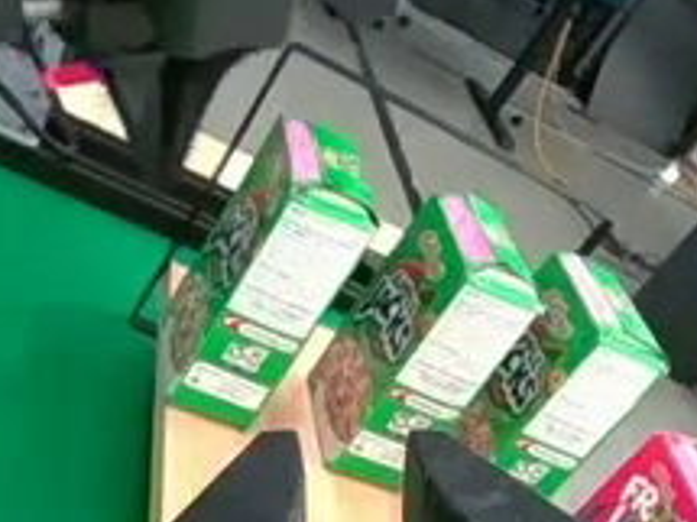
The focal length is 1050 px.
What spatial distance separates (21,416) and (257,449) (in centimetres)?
39.6

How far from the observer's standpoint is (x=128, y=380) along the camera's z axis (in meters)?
0.53

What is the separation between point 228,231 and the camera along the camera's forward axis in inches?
18.61

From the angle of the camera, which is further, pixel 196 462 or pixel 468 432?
pixel 468 432

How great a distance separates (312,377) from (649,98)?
4.77 m

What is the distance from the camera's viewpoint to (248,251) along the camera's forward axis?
0.44 m

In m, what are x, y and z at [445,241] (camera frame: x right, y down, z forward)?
(0.042, -0.008, 0.476)

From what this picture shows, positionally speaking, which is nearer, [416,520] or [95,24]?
[416,520]

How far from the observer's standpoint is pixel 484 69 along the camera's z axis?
4.99m

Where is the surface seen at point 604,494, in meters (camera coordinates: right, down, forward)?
(0.102, 0.094, 0.428)

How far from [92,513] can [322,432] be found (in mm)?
117

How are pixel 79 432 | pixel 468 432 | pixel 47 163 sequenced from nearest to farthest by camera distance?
pixel 79 432 < pixel 468 432 < pixel 47 163

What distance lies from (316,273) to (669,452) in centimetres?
15.2

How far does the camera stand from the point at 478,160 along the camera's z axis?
13.244 feet

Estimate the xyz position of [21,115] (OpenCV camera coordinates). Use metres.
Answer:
(-0.198, -0.088, 0.631)

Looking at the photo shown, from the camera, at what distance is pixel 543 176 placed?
4316 mm

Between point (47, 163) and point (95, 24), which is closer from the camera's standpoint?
point (95, 24)

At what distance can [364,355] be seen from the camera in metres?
0.49

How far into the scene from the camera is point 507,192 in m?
3.87

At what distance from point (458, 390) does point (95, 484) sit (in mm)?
165

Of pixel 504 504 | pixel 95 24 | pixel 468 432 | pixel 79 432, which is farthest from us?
pixel 468 432

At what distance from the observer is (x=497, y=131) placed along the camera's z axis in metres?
4.50

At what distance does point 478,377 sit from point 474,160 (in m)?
3.60
